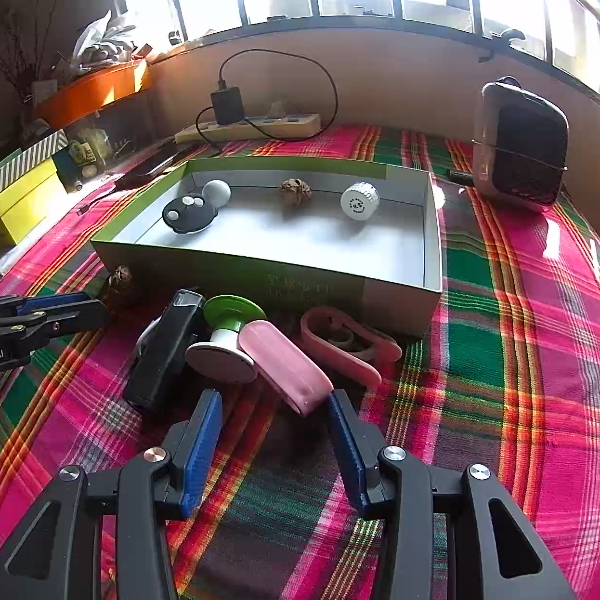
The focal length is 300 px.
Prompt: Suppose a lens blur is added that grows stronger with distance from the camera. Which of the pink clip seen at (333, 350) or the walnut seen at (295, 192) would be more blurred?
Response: The walnut.

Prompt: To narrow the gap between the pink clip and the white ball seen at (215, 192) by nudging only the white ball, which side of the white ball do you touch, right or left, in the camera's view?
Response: Left.

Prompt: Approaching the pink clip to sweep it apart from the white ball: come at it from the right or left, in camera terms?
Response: Left.

